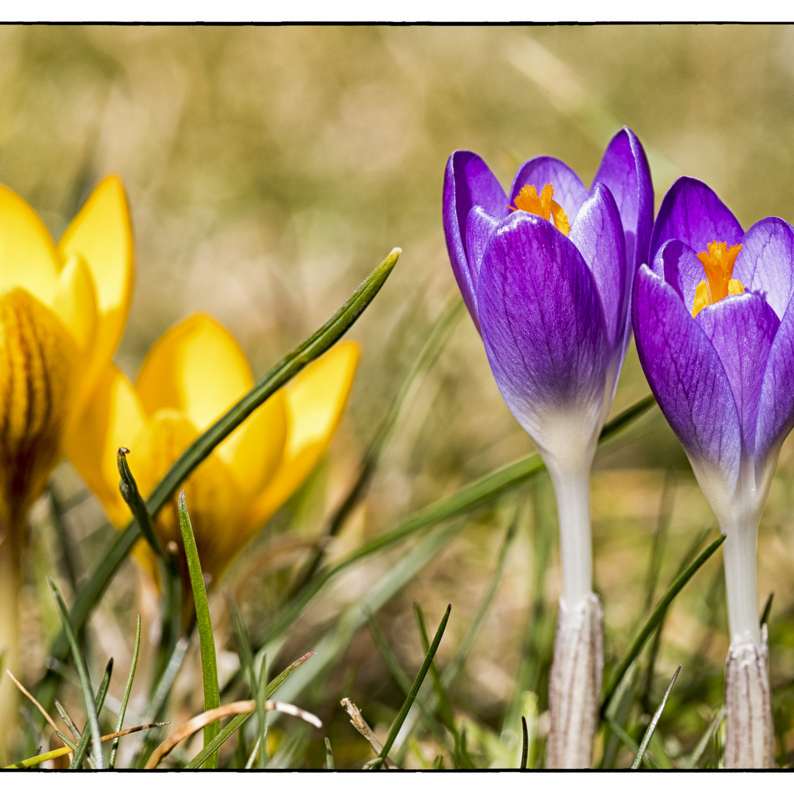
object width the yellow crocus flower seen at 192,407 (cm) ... 4
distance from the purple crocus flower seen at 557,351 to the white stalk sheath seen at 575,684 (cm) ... 5
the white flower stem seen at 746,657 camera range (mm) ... 192
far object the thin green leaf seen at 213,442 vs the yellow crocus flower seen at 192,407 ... yellow crocus flower
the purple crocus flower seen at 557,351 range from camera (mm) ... 188
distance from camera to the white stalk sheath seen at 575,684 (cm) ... 19
